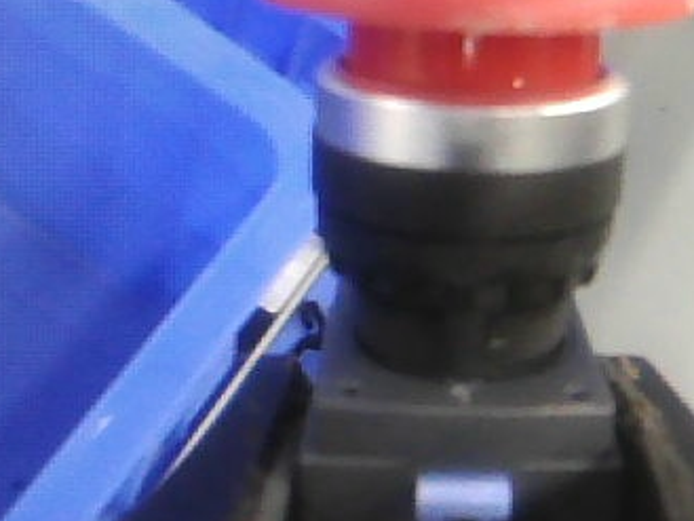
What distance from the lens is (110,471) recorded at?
8.96 inches

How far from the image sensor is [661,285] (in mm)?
1174

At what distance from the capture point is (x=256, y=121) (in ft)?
0.89

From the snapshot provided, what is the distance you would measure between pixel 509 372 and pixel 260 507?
1.12 inches

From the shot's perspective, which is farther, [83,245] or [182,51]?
[83,245]

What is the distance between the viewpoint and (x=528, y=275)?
0.10 meters

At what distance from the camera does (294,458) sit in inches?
4.10

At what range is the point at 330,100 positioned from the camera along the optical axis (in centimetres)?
9.6

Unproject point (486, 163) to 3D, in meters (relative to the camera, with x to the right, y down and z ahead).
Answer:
(0.012, -0.009, 0.090)

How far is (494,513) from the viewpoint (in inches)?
3.94

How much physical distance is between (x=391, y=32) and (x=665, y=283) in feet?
3.76

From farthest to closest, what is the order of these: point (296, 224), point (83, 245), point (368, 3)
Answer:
point (83, 245), point (296, 224), point (368, 3)

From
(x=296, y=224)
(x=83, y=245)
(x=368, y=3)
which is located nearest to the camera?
(x=368, y=3)

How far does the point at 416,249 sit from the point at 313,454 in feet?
0.07

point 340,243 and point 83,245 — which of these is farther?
point 83,245

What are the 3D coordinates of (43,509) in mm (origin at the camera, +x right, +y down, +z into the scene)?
(-61, 50, 223)

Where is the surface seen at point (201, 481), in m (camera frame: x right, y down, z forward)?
(-0.012, 0.019, 0.093)

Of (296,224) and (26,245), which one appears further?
(26,245)

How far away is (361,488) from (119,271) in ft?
1.04

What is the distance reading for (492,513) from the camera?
0.10m

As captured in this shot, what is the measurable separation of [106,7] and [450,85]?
0.21 m

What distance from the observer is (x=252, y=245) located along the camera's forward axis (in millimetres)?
256

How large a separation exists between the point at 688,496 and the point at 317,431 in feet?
0.12
